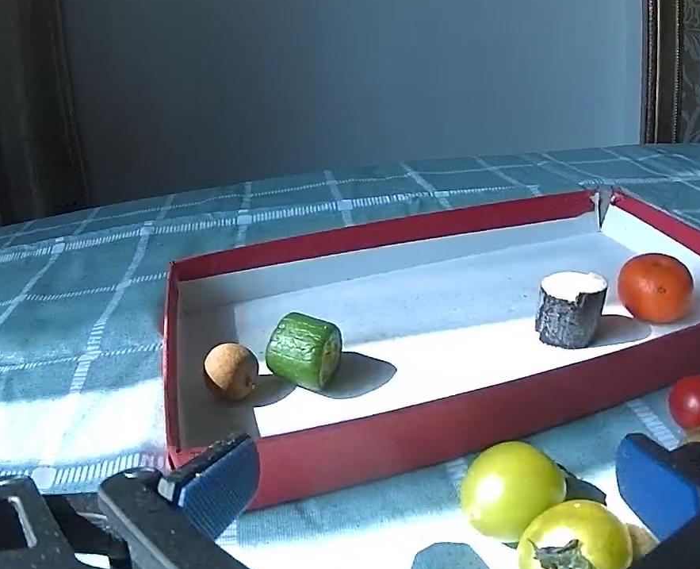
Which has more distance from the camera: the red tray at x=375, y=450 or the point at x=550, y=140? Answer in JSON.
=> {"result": "point at x=550, y=140"}
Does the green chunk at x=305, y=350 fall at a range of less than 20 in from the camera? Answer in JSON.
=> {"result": true}
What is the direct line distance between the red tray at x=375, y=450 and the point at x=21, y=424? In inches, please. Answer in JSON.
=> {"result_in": 7.4}
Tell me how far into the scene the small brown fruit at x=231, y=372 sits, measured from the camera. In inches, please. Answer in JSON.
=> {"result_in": 10.3}
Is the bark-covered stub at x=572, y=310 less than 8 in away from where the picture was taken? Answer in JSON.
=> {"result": false}
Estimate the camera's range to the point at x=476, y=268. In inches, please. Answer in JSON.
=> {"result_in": 14.9}
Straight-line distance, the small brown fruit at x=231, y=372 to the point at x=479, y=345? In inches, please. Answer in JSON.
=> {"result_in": 4.9}
